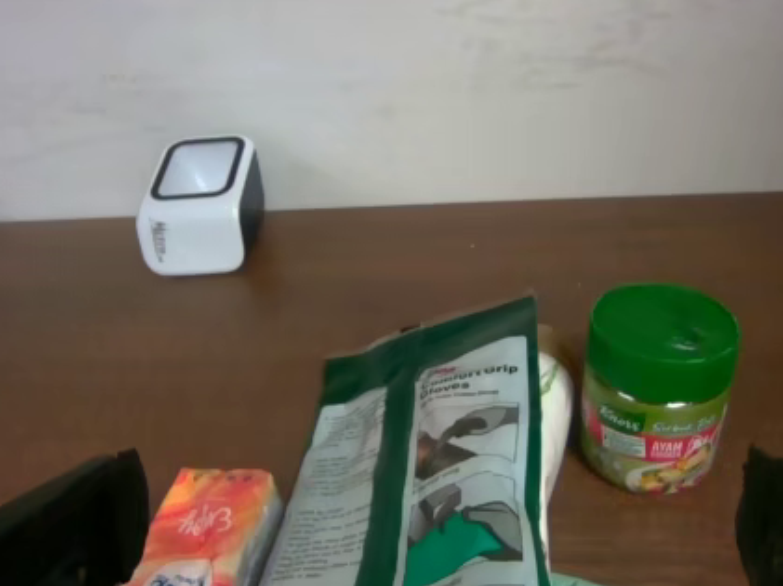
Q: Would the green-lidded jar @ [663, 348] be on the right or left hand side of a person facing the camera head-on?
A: Left
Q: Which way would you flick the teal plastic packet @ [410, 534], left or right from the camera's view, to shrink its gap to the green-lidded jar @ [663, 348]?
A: Right
